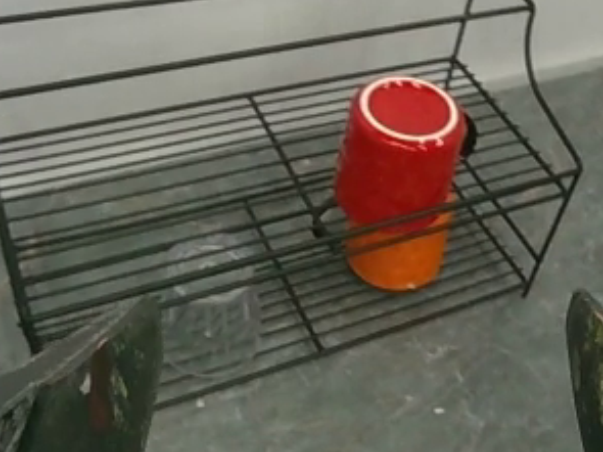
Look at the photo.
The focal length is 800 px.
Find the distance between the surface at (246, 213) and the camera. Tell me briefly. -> It's roughly 30.9 inches from the lens.
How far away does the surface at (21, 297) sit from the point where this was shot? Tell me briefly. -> About 25.0 inches.
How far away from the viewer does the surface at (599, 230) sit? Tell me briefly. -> The depth is 32.1 inches.
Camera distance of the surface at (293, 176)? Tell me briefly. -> 31.7 inches, roughly.
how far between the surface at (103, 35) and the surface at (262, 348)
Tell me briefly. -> That's roughly 12.2 inches.
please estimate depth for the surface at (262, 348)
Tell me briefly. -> 27.0 inches, roughly.
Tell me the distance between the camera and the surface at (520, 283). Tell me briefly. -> It's roughly 29.8 inches from the lens.
